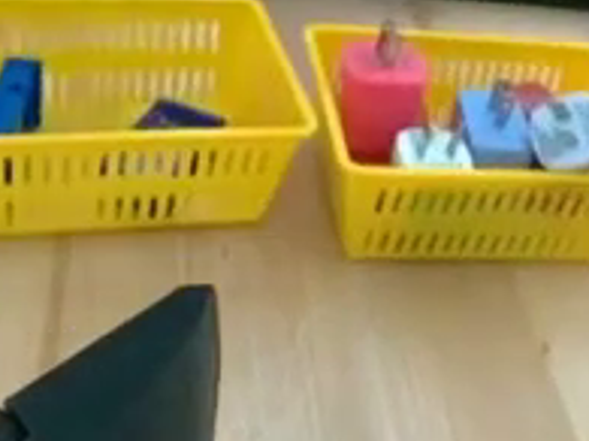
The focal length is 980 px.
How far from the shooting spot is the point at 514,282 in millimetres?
415

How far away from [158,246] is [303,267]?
0.195 ft

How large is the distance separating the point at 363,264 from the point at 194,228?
0.237 ft

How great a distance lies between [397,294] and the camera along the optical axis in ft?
1.312

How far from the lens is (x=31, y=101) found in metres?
0.419

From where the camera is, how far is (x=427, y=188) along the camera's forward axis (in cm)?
37.9

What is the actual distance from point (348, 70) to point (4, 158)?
0.142m

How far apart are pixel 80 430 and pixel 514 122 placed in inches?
13.94

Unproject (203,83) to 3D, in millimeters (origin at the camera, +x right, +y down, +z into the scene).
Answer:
(-43, -67, 470)

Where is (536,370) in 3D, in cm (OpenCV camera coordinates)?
(9.3, 5.7, 37.9)

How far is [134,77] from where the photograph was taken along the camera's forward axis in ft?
1.504

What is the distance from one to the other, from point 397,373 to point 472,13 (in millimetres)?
306

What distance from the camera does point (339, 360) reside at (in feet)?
1.207

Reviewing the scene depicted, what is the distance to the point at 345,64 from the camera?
40.9 cm

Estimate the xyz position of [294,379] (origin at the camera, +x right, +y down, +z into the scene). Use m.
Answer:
(0.000, 0.057, 0.358)

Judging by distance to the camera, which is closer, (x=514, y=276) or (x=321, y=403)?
(x=321, y=403)

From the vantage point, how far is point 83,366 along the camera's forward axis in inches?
3.30

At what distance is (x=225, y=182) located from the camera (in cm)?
39.0
